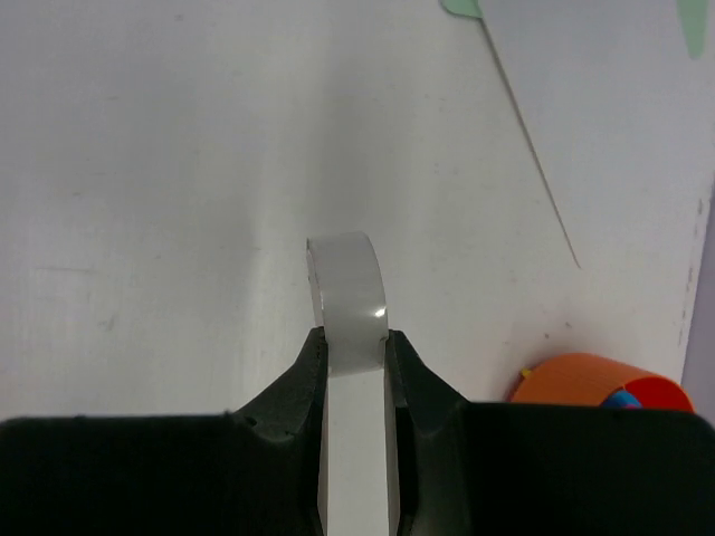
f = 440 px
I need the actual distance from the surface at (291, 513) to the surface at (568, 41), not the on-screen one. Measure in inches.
18
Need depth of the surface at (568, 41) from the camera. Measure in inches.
15
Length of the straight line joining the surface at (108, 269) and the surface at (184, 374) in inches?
3
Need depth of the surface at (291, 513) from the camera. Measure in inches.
3
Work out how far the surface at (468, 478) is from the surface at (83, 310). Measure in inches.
12
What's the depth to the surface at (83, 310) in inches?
11
